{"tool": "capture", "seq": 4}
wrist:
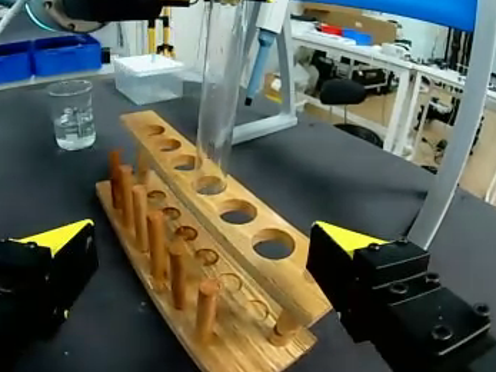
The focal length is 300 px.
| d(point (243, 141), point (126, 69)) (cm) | 27 |
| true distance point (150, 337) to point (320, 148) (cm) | 34 |
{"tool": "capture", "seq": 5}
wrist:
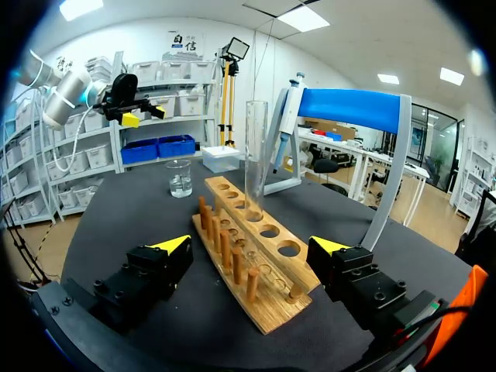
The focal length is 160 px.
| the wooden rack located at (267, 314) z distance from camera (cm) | 13 |
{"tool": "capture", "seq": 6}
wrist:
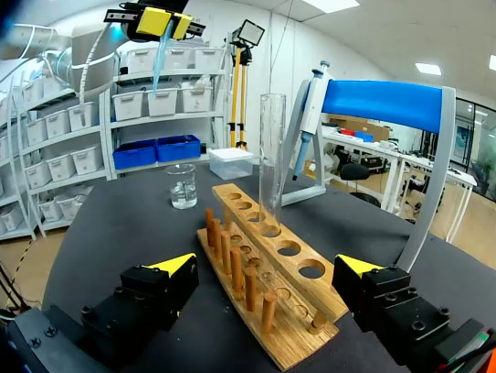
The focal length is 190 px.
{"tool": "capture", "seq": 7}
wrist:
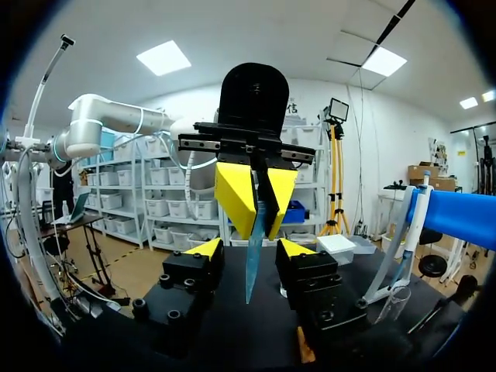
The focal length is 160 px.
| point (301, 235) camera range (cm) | 186 |
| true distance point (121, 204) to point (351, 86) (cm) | 474 |
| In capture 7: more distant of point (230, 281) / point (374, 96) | point (374, 96) |
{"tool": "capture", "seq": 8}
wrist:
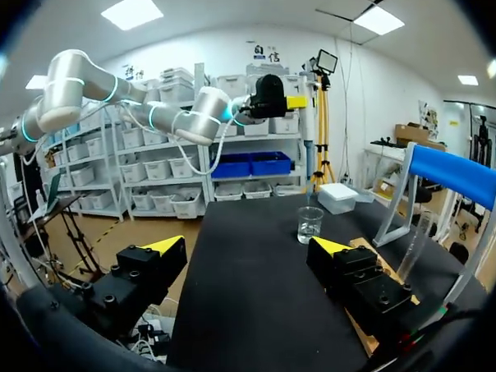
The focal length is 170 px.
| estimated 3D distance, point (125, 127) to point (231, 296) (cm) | 262 |
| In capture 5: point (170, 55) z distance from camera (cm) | 155 |
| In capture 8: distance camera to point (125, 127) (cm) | 193 |
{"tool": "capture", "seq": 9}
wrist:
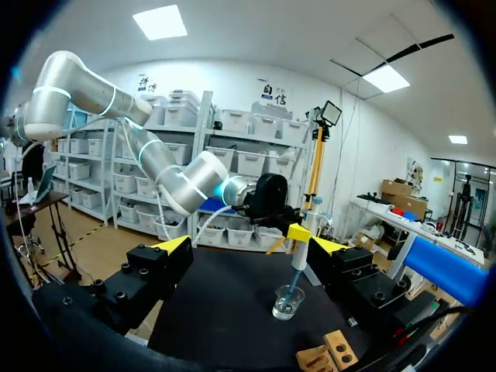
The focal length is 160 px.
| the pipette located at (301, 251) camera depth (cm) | 27 |
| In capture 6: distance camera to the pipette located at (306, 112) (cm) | 30 |
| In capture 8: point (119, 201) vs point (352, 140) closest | point (119, 201) |
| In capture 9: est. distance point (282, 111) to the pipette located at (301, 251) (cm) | 223 |
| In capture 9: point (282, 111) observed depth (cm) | 217 |
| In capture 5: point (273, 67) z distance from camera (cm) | 245 |
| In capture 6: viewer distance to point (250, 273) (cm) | 15 |
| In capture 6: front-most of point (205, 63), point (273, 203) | point (273, 203) |
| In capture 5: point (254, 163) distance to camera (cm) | 16 |
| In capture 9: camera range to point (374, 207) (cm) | 170 |
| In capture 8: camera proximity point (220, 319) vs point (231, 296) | point (220, 319) |
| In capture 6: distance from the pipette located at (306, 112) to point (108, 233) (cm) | 43 |
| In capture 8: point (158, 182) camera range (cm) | 182 |
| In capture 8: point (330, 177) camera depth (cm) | 243 |
